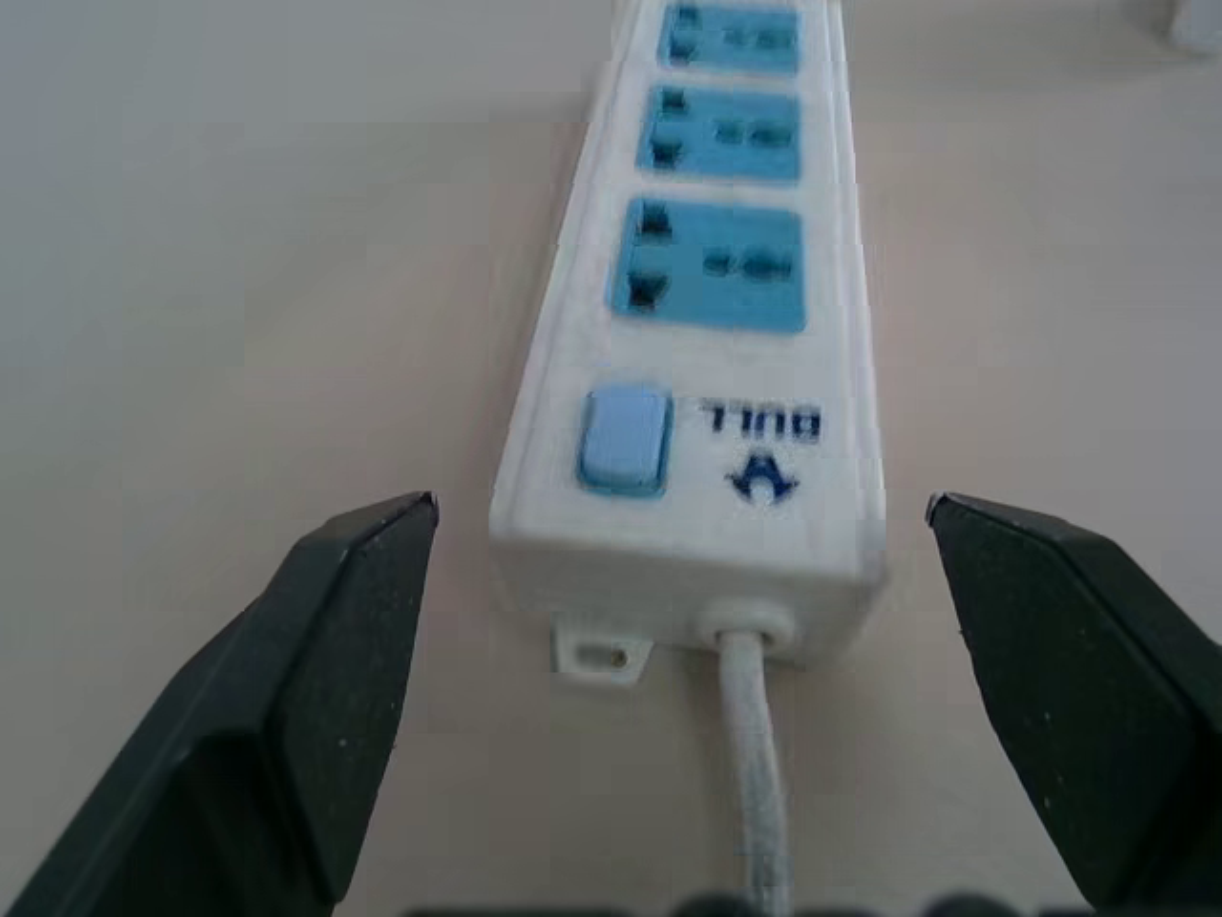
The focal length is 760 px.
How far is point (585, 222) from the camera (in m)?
0.129
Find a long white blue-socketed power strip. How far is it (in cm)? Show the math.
Pixel: (718, 308)
Edge pixels: (533, 341), (869, 341)
Size in pixels = 869 - 533 = 336 px
Real size ~ 5.3 cm
Distance from the camera = focal length * real size / size in pixels = 760 * 5.3 / 336 = 12.0 cm
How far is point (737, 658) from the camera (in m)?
0.117
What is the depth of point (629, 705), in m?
0.130
